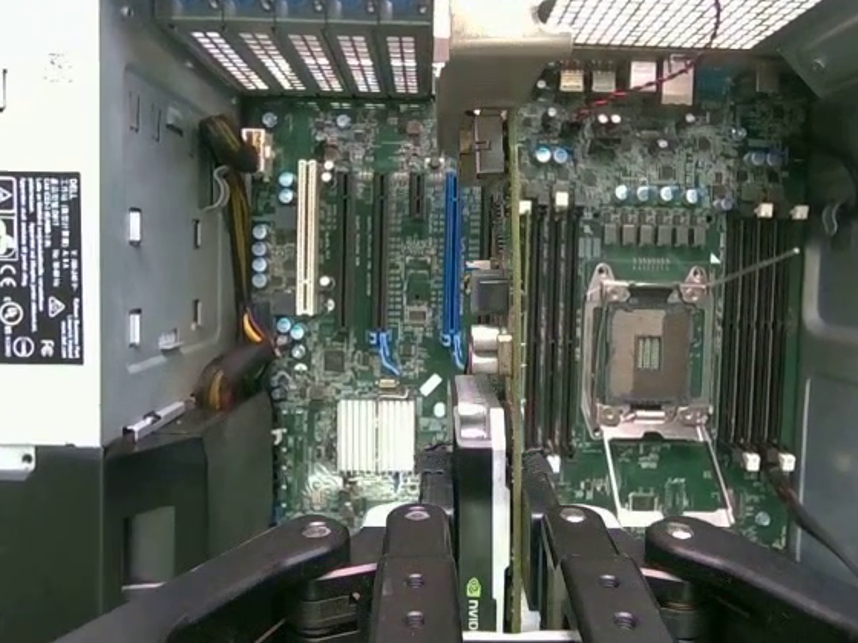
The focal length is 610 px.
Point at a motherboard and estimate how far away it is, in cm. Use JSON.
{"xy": [658, 193], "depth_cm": 34.5}
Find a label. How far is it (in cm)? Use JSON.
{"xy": [17, 219], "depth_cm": 19.9}
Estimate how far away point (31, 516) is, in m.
0.20
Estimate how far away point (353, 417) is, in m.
0.34
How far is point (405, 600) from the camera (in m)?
0.08
